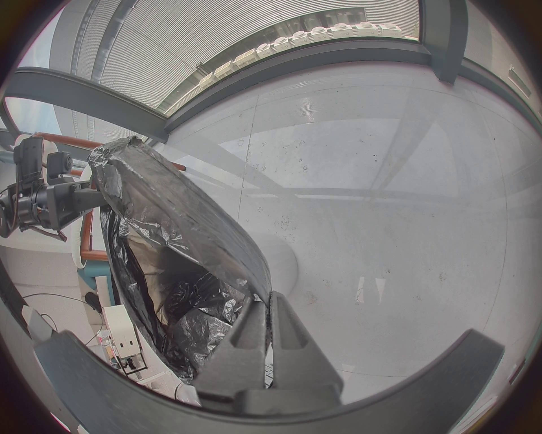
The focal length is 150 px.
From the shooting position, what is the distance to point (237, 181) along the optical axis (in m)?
0.463

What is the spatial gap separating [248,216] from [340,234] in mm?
254

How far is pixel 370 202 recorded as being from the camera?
0.917 feet

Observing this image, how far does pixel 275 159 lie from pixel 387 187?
0.298 meters

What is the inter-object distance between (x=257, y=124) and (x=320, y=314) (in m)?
0.595

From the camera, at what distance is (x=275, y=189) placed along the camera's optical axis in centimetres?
39.4

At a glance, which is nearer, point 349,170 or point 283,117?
point 349,170

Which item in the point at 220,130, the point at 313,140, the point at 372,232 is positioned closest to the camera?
the point at 372,232

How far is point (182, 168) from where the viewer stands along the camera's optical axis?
648 mm

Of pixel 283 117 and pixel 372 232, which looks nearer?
pixel 372 232

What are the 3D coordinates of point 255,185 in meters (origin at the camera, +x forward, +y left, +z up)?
(0.426, 0.043, 0.097)

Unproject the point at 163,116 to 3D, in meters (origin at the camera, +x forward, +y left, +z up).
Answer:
(0.747, 0.744, 0.705)

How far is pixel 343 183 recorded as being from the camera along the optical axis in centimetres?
31.1

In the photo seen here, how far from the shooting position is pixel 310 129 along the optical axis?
0.359m

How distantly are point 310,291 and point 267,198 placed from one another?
264 millimetres

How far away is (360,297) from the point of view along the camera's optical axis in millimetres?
267

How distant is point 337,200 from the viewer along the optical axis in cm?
31.5

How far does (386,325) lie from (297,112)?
60.8 cm

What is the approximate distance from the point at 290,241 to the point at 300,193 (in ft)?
0.400

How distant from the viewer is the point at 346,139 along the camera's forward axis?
0.311 metres

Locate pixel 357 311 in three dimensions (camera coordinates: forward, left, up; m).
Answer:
(0.265, -0.198, -0.210)

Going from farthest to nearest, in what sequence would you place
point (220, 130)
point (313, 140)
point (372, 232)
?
point (220, 130) > point (313, 140) > point (372, 232)

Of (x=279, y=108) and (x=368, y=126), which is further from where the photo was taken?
(x=279, y=108)
